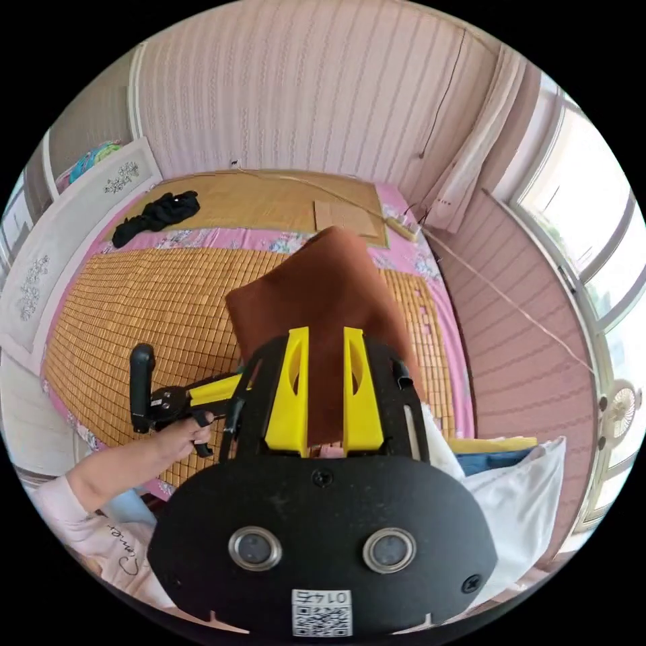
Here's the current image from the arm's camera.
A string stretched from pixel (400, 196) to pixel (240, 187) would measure 45 in.
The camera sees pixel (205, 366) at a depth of 18 in.
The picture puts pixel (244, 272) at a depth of 24 in.
